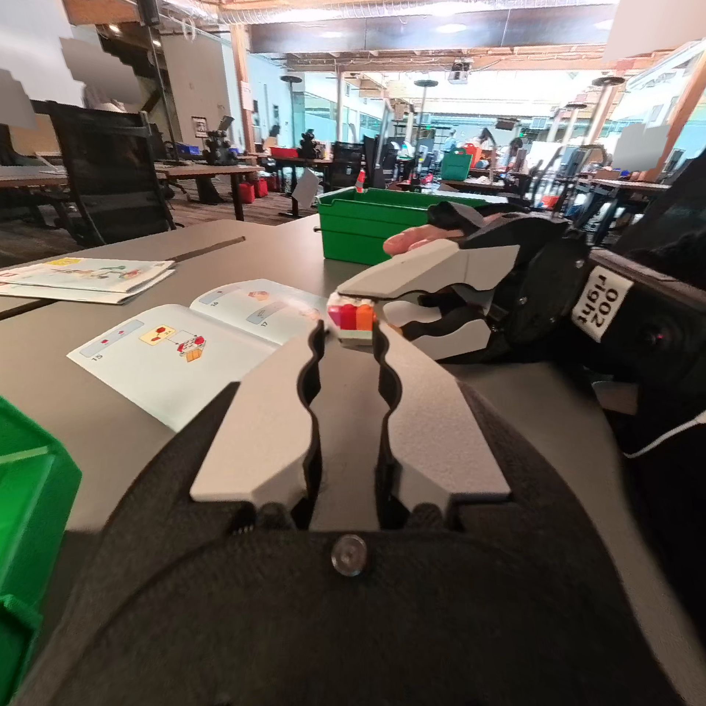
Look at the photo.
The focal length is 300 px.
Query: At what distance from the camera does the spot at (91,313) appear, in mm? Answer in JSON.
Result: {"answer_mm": 335}
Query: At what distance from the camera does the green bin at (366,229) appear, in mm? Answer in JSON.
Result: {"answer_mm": 492}
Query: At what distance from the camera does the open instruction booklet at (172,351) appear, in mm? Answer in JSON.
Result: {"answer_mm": 269}
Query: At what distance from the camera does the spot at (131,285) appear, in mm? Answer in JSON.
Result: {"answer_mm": 385}
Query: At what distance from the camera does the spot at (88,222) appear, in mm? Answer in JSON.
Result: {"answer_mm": 1592}
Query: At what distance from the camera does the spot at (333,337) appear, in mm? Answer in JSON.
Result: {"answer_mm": 324}
